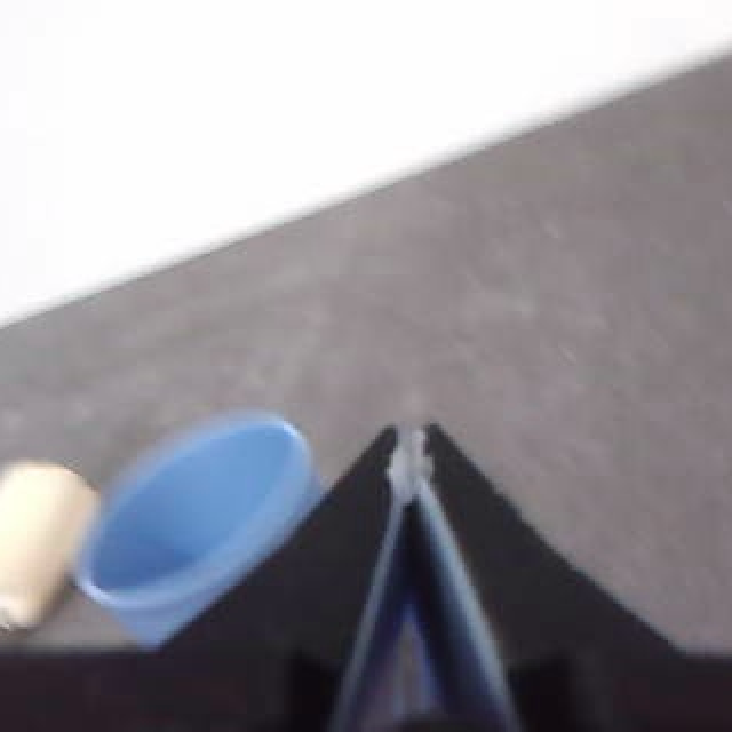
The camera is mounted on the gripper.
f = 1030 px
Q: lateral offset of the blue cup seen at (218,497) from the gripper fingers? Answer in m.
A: 0.069 metres left
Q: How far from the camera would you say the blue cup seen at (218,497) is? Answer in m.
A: 0.371 metres
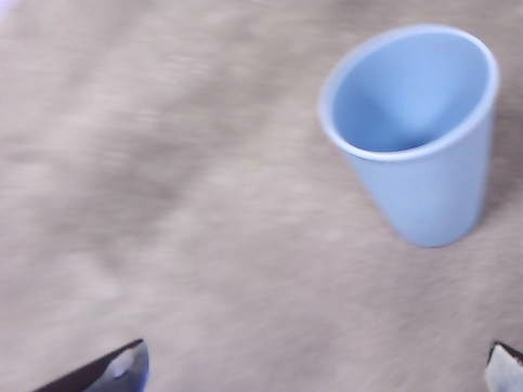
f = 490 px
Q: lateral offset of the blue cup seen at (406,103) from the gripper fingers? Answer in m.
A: 0.049 metres right
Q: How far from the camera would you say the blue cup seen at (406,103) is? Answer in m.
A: 0.277 metres
